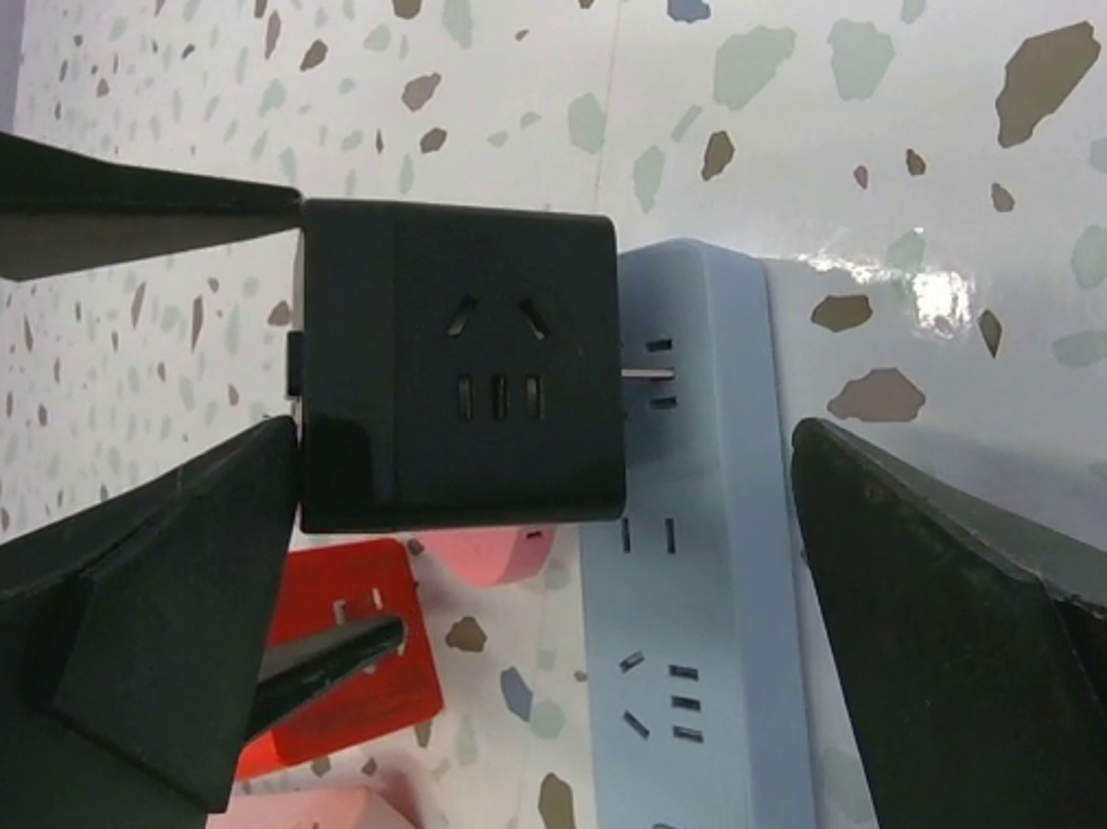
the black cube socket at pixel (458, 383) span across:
2.2 in
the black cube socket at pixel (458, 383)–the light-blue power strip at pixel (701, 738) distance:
3.7 in
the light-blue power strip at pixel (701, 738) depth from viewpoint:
7.0 in
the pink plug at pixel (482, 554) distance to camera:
9.7 in
